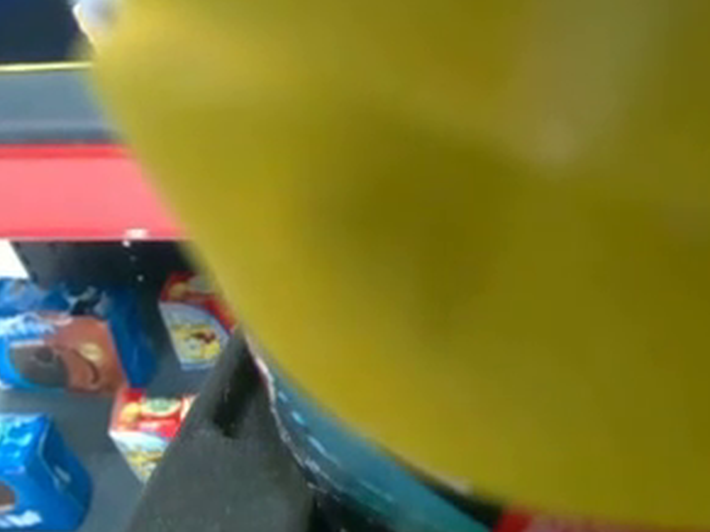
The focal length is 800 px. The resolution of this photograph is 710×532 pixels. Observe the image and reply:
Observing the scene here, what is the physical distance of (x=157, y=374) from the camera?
65.0 cm

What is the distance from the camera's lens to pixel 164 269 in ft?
2.107

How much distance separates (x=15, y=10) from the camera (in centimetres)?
36.5

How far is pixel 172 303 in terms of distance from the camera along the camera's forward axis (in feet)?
2.012

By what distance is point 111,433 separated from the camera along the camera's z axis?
617 mm

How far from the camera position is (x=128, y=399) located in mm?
634

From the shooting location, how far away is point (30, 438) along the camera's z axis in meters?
0.615

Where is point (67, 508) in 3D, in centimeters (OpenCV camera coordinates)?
(-20.8, 17.8, 62.5)

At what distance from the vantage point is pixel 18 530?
640 millimetres

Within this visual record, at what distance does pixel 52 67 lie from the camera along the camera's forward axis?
38.3cm
